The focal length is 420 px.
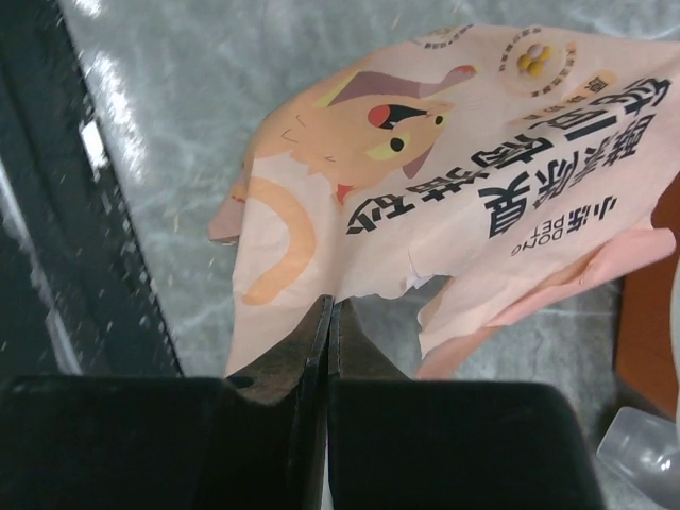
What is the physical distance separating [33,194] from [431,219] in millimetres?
268

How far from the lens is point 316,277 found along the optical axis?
0.167 m

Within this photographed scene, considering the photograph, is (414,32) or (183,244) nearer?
(183,244)

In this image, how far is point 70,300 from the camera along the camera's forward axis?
286 millimetres

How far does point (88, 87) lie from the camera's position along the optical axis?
276mm

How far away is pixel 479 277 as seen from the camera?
160 millimetres

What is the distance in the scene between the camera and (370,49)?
0.317m

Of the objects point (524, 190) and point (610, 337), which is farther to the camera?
point (610, 337)

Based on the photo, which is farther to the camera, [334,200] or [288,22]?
[288,22]

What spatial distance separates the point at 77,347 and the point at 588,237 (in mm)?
320

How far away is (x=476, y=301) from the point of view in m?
0.161

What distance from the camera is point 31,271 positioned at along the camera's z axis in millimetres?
276

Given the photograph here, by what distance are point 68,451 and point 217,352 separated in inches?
11.94

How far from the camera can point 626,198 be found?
17.5cm

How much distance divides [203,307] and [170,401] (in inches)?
11.60

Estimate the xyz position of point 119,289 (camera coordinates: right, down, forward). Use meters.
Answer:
(-0.162, 0.026, 0.294)

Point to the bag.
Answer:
[446,181]

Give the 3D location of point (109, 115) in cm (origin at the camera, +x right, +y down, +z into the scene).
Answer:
(-16.2, -9.3, 28.1)
